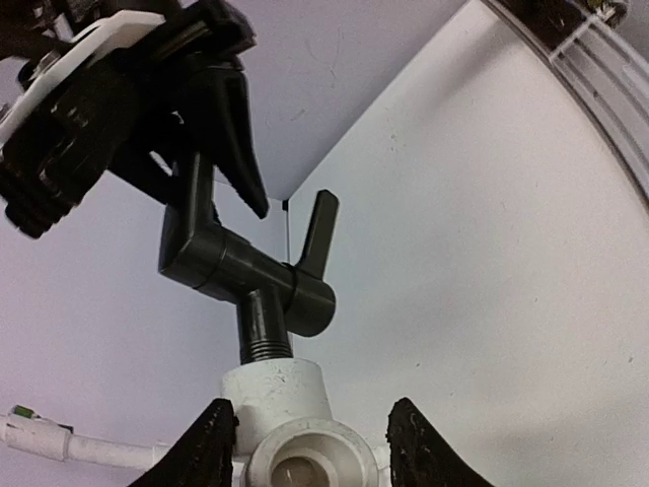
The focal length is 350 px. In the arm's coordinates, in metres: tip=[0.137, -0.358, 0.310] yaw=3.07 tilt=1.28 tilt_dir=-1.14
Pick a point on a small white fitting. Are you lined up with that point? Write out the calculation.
Small white fitting: at (307, 451)
Where the gripper would land, going straight down: (316, 412)
Error right in the picture ≈ 0.000 m
Error up in the picture ≈ -0.012 m
Picture right, in the arm's axes = (cos(yaw), sin(yaw)) = (cos(3.07), sin(3.07)) = (-0.997, 0.072)
Picture up, in the arm's axes = (-sin(yaw), cos(yaw)) = (-0.072, -0.997)
Move = error right · picture right + error up · picture up = 0.000 · (-0.997, 0.072) + (-0.012) · (-0.072, -0.997) = (0.001, 0.012) m
New position = tip + move = (0.137, -0.358) + (0.001, 0.012) = (0.138, -0.346) m
Length of the move = √(0.001² + 0.012²) = 0.012 m
Lined up (within 0.02 m)? 0.012 < 0.02, so yes
